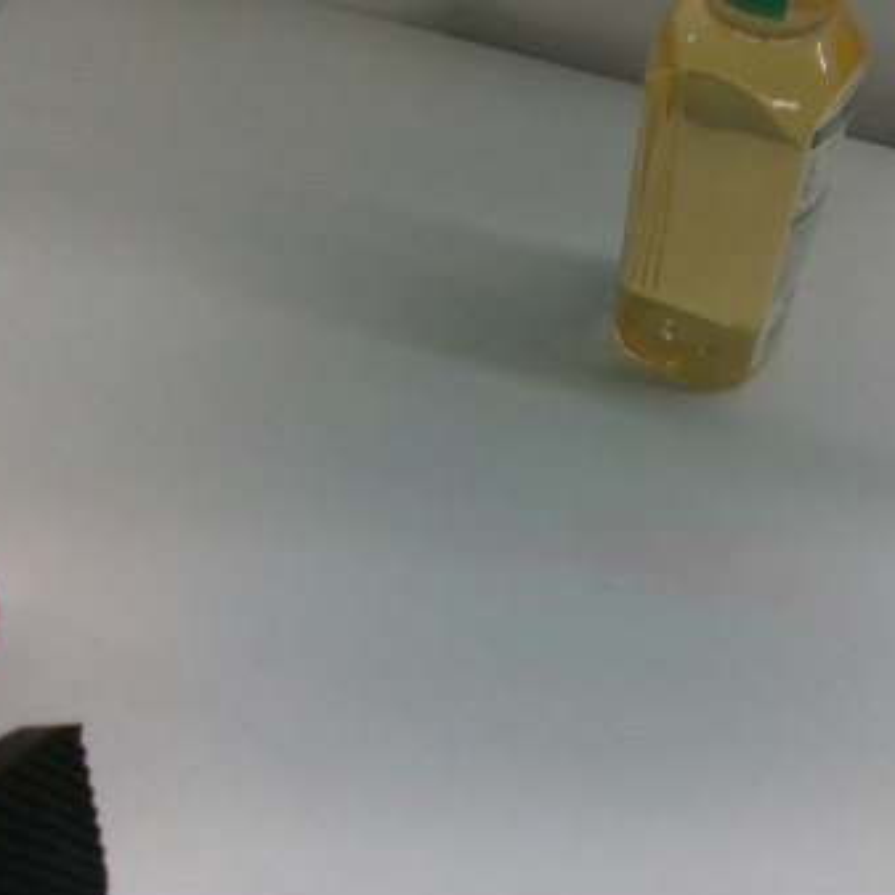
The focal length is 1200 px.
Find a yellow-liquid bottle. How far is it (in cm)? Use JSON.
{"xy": [758, 62], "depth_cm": 34.7}
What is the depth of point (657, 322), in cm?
44.2
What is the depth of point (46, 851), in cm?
10.7
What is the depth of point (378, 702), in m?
0.364
